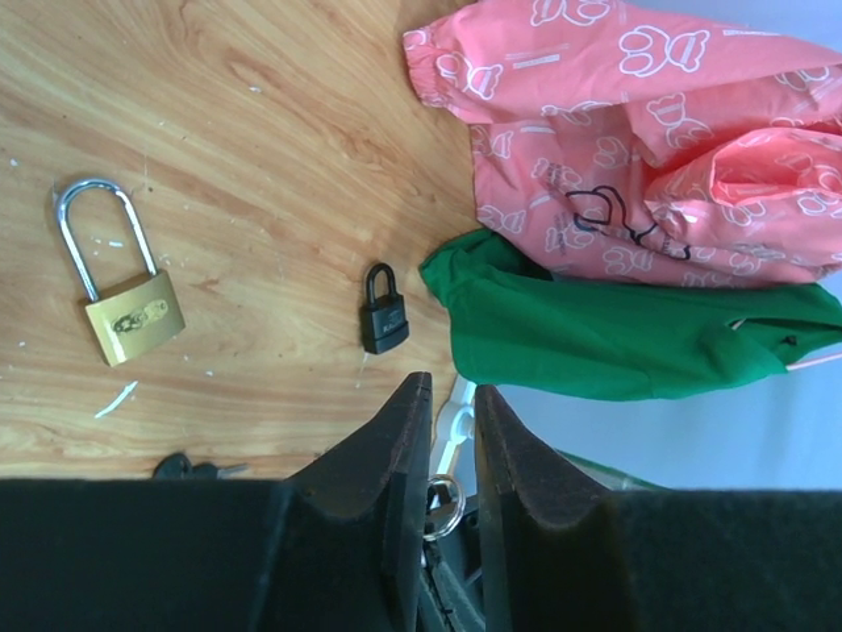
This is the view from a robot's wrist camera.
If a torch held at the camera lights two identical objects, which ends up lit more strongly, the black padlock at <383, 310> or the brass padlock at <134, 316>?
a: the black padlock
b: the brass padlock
b
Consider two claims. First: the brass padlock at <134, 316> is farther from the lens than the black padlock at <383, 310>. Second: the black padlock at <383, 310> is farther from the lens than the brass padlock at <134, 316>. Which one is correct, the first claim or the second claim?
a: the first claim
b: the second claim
b
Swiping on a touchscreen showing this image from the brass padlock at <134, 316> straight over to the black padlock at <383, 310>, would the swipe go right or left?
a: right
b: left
a
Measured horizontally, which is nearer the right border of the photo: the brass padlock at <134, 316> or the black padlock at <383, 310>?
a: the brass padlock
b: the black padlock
b
